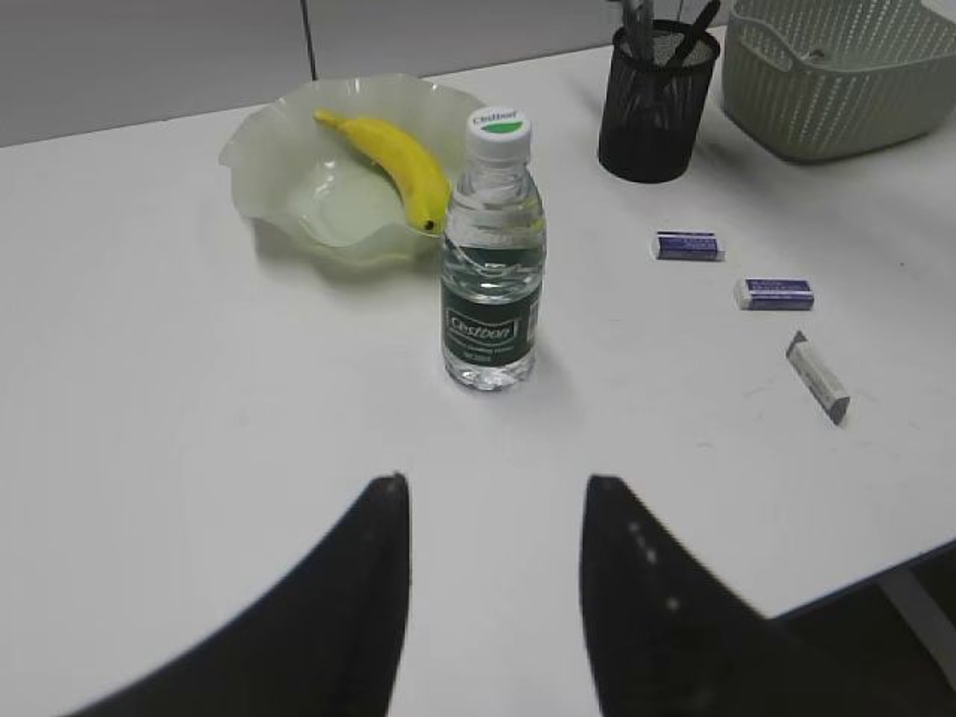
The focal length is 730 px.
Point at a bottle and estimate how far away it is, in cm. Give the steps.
Location: (493, 253)
Opposite edges: (444, 249), (544, 249)
Span in pixels = 544 - 444 = 100 px
True span: about 5.3 cm
Distance from the camera = focal length * true span / span in pixels = 730 * 5.3 / 100 = 38.7 cm
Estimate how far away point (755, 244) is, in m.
0.555
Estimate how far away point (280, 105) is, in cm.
57.1
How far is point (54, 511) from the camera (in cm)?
39.0
